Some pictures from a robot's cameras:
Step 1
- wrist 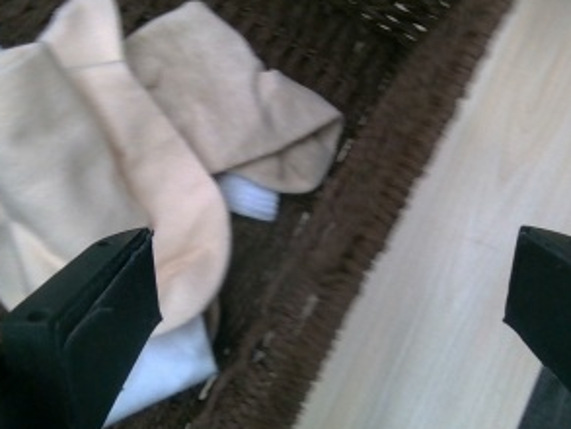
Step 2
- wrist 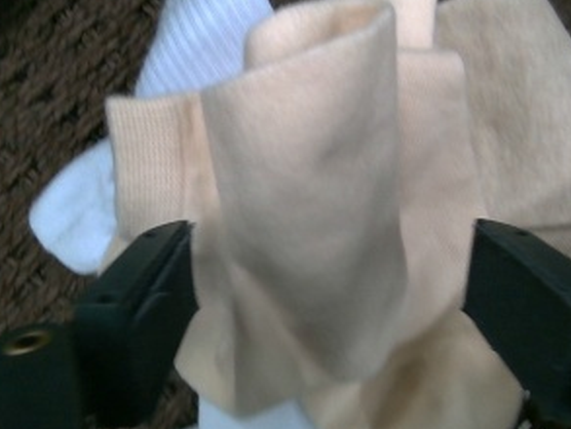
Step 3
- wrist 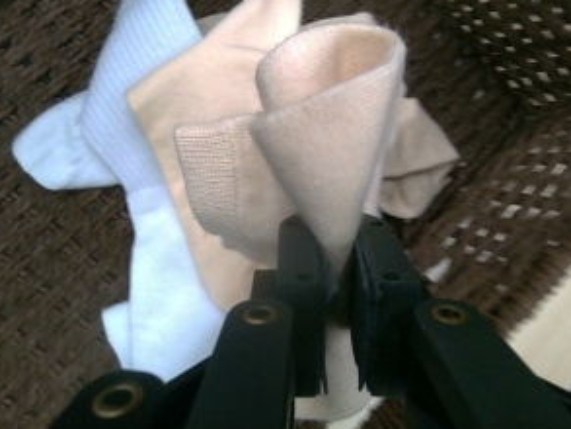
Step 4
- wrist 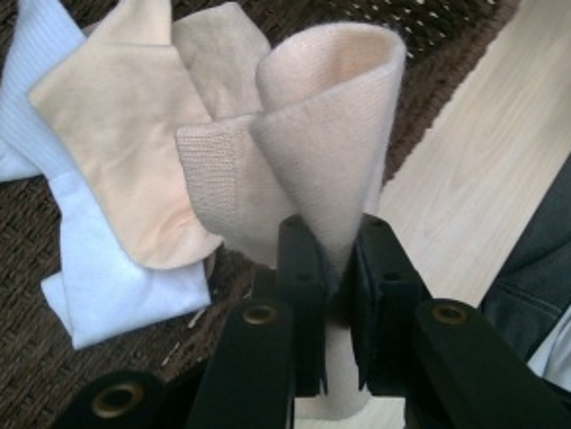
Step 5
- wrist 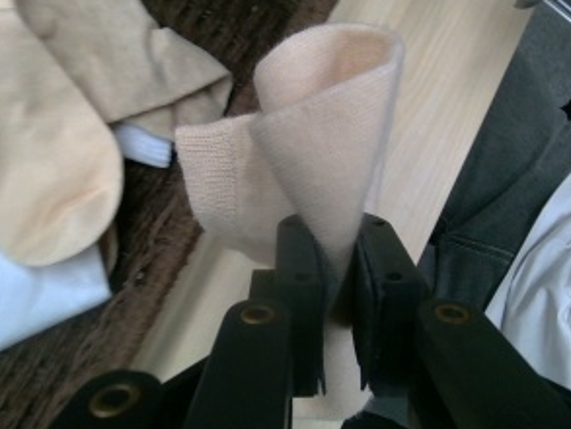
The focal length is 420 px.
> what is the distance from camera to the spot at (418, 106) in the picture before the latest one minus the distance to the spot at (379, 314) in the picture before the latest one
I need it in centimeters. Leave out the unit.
12.3
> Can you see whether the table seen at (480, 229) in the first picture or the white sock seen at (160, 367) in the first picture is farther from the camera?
table
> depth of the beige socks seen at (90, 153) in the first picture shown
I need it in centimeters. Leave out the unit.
17.9
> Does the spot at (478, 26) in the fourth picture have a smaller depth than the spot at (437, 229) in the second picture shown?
no
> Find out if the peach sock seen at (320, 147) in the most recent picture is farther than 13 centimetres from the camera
no
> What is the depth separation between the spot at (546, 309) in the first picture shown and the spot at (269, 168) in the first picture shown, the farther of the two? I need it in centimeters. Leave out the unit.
13.2
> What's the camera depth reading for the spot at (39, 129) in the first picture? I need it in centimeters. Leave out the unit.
16.2
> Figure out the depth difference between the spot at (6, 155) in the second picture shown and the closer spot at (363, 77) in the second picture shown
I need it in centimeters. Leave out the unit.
6.2
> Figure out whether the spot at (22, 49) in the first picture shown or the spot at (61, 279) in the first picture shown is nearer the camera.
spot at (61, 279) in the first picture shown
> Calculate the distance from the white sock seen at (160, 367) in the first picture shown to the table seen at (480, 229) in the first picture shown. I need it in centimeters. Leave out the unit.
19.7
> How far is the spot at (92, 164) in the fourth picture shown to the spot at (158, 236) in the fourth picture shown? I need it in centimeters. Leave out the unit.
5.3
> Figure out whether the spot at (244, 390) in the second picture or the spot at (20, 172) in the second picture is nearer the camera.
spot at (244, 390) in the second picture
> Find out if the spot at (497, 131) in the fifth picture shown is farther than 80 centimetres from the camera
no
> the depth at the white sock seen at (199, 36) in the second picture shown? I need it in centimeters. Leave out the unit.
11.9
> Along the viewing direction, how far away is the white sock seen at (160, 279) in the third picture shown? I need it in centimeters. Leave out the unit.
20.2
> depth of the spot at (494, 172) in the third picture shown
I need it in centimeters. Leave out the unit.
22.6
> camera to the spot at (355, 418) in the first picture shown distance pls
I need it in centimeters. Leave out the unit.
23.2
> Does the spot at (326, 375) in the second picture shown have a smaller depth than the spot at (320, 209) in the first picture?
yes
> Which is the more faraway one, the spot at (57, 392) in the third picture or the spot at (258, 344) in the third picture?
spot at (57, 392) in the third picture
